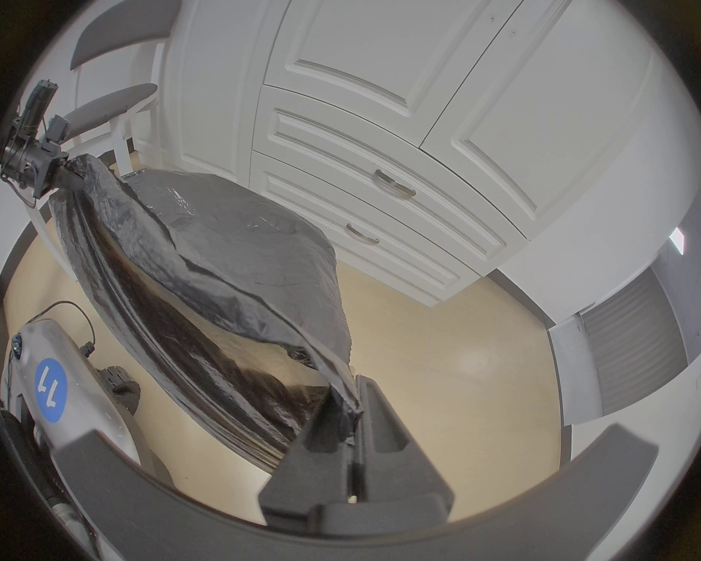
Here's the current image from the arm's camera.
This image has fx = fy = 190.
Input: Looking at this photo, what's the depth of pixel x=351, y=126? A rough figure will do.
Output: 0.34 meters.
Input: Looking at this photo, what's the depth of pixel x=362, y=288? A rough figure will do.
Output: 0.67 meters.
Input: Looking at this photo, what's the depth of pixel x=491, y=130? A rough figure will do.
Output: 0.26 meters.
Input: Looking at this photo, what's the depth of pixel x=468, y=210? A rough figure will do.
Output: 0.41 meters.
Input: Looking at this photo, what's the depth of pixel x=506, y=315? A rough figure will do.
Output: 1.10 meters.
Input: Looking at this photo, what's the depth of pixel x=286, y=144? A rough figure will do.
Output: 0.39 meters.
